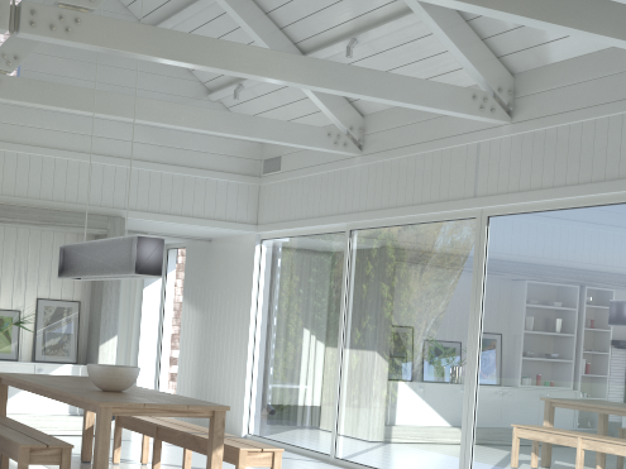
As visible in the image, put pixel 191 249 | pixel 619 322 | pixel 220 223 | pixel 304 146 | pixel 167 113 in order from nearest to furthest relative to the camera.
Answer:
pixel 619 322, pixel 167 113, pixel 304 146, pixel 220 223, pixel 191 249

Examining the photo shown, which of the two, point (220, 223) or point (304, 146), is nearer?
point (304, 146)

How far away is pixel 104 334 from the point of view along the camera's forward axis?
1206 cm

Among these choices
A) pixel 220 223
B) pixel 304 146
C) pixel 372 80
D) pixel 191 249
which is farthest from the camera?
pixel 191 249

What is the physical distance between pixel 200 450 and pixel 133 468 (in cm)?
171

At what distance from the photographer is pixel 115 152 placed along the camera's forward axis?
12316mm

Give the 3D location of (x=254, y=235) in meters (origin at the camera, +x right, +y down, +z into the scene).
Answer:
(-0.69, 0.02, 13.14)

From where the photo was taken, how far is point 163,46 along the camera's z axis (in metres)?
7.71

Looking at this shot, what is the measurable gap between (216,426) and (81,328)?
18.0ft

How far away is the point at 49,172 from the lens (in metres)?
12.0

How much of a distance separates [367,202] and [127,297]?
4.05 metres

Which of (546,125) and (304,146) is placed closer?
(546,125)

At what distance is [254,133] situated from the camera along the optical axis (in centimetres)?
1058

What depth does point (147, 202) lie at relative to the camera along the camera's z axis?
1247 cm

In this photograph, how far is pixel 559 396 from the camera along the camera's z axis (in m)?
8.28

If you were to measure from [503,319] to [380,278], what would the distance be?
1933 millimetres

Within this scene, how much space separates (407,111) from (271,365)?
361 centimetres

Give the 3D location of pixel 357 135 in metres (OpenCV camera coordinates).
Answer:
(0.43, -0.96, 11.12)

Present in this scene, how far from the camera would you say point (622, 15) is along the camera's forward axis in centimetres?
659

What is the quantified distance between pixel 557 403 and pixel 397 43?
136 inches

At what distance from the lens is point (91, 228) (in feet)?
39.6

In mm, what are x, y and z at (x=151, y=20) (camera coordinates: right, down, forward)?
(-1776, -2326, 12370)

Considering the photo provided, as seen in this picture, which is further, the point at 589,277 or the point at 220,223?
the point at 220,223
